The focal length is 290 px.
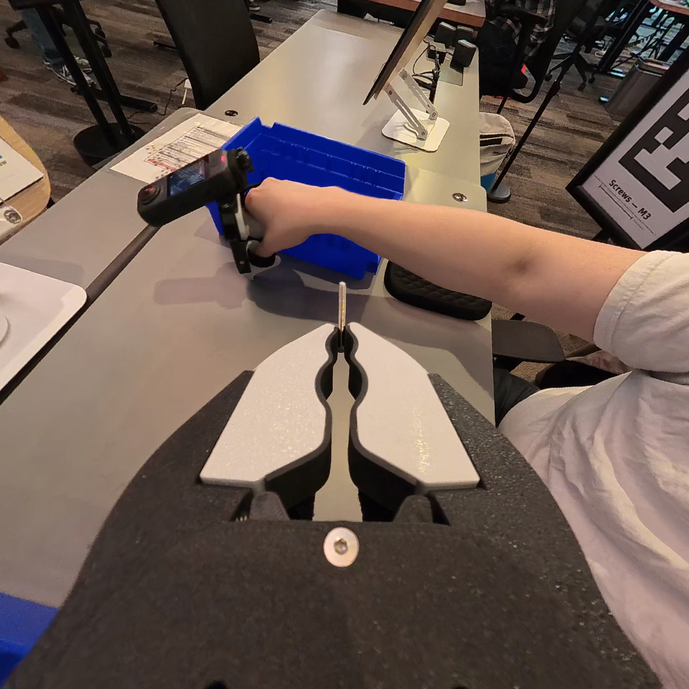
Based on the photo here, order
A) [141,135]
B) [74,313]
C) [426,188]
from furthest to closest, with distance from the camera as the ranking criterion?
[141,135], [426,188], [74,313]

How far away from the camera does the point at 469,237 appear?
327mm

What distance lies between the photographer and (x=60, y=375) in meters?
0.347

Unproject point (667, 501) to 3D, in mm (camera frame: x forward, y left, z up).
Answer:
(252, -282, -137)

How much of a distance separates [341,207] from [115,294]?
1.129 feet

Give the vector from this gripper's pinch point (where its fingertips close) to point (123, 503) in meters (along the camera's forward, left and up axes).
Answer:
(-0.086, 0.044, -0.040)

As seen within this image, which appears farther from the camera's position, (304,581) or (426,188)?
(426,188)

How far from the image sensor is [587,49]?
131.12 inches

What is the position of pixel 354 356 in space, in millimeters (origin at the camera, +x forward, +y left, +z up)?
(104, -4, -4)

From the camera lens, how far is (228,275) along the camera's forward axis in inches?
17.99

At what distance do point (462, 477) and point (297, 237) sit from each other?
346 mm

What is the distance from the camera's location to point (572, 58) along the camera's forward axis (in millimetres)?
1431

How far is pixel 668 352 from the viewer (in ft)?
0.899

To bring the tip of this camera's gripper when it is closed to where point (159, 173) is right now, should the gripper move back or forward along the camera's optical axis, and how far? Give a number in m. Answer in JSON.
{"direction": "forward", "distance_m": 0.415}

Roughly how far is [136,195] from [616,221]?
0.960m

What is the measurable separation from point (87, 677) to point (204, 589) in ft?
0.047

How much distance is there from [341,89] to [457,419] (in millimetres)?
1195

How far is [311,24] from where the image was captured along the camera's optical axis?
48.26 inches

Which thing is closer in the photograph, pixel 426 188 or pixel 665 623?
pixel 665 623

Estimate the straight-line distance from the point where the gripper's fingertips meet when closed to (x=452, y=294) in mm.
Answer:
378

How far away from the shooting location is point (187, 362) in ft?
1.236

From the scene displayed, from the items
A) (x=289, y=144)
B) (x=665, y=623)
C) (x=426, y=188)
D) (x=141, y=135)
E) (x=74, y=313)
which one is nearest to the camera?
(x=665, y=623)

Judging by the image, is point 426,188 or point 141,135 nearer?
point 426,188

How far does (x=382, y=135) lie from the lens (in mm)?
816

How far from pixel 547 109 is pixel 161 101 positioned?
334.6 centimetres

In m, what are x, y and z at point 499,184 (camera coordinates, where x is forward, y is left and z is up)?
(1.931, -1.037, 1.070)

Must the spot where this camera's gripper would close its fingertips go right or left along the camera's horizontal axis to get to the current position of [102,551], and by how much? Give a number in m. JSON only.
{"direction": "left", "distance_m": 0.042}
